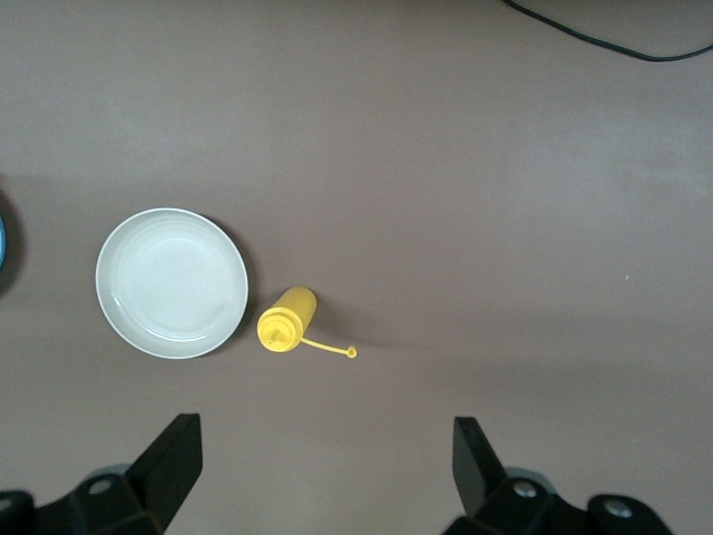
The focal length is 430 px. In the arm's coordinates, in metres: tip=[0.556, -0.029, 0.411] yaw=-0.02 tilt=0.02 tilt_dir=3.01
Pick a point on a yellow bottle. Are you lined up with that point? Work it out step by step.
Yellow bottle: pixel (283, 323)
Spot straight below the gripper: (354, 279)
Error right in the image ≈ -0.068 m
Error up in the image ≈ -0.023 m
Image right, in the arm's axes = (cos(yaw), sin(yaw)) = (cos(-0.02), sin(-0.02)) = (1.000, -0.020)
Image up, in the arm's axes = (-sin(yaw), cos(yaw)) = (0.020, 1.000)
Move = error right × image right + error up × image up = -0.068 × (1.000, -0.020) + (-0.023) × (0.020, 1.000) = (-0.068, -0.022) m
New position = tip + move = (0.556, -0.029) + (-0.068, -0.022) = (0.488, -0.051) m
Length of the move = √((-0.068)² + (-0.022)²) = 0.071 m
Lined up (within 0.02 m)? 0.071 ≥ 0.02, so no
